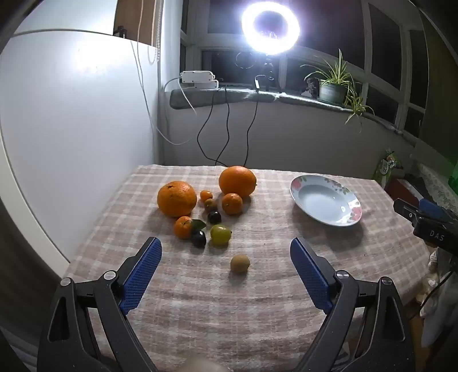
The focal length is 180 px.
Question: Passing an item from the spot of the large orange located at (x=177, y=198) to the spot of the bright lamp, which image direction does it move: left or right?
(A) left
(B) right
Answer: B

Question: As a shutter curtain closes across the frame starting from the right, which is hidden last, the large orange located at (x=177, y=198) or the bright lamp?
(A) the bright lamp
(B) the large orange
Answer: B

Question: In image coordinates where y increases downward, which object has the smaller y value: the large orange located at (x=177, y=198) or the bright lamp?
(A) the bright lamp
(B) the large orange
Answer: A

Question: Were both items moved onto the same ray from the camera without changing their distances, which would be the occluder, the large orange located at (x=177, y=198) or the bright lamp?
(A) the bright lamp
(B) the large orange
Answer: B

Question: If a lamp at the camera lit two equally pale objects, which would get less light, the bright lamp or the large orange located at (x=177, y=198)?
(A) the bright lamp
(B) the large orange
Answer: A

